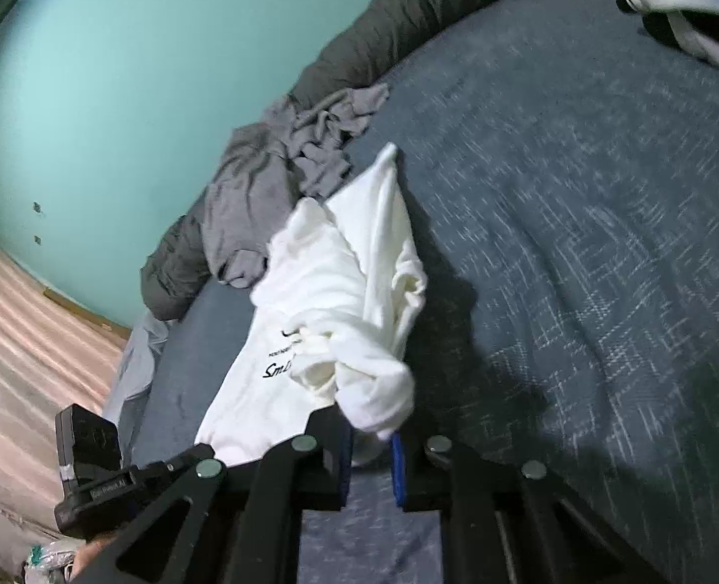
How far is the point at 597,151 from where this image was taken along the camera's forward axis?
4.99 inches

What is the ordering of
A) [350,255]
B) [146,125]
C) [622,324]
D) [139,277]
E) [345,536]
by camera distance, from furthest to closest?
[139,277] → [146,125] → [350,255] → [345,536] → [622,324]

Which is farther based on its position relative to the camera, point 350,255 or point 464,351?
point 350,255

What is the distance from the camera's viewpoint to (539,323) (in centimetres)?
12.2

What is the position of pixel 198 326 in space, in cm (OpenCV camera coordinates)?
(-41.9, 8.7, 72.0)

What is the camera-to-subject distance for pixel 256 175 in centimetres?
55.3

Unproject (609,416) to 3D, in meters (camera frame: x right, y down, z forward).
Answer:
(0.092, 0.045, 0.078)

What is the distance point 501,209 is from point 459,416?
124 millimetres

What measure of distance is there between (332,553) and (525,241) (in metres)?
0.221

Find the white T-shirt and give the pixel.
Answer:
[320,303]

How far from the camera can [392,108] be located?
1.502ft

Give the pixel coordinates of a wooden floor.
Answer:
[23,343]

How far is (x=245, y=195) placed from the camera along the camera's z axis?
53.5cm

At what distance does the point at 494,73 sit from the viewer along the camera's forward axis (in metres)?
0.262

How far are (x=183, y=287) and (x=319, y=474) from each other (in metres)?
1.053

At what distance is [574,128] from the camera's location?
0.146 metres

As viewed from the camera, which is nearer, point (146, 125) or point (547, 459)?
point (547, 459)

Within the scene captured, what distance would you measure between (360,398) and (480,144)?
224mm

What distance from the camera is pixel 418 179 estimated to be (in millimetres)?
266
